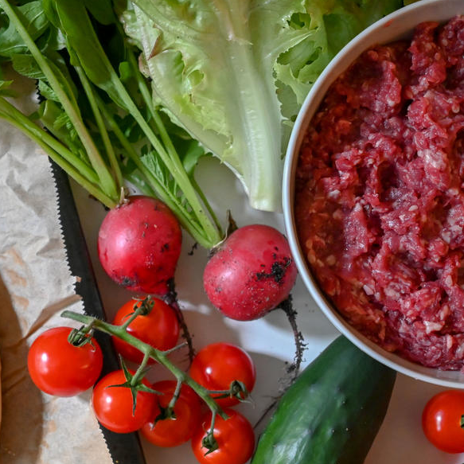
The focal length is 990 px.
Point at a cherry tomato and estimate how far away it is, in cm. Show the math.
Location: (64, 363)
Edge pixels: (27, 353), (100, 372)
Span in the image = √((100 - 27)² + (372 - 353)²) = 75 px
Actual span ≈ 4.2 cm
Distance = focal length · actual span / span in the image = 990 · 4.2 / 75 = 55.4 cm
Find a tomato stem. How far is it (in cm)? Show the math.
Location: (150, 356)
Edge pixels: (64, 312), (221, 409)
Span in the image = √((221 - 64)² + (409 - 312)²) = 185 px
Actual span ≈ 10.1 cm
Distance = focal length · actual span / span in the image = 990 · 10.1 / 185 = 54.0 cm
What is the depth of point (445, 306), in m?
0.505
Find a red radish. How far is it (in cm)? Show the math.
Location: (140, 245)
Edge pixels: (134, 196), (146, 293)
Span in the image = √((146 - 134)² + (293 - 196)²) = 98 px
Actual span ≈ 5.6 cm
Distance = focal length · actual span / span in the image = 990 · 5.6 / 98 = 56.6 cm
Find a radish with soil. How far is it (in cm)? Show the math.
Location: (250, 273)
Edge pixels: (220, 312), (279, 232)
Span in the image = √((279 - 220)² + (312 - 232)²) = 99 px
Actual span ≈ 5.7 cm
Distance = focal length · actual span / span in the image = 990 · 5.7 / 99 = 57.0 cm
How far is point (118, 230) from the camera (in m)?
0.574
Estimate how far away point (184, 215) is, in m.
0.592
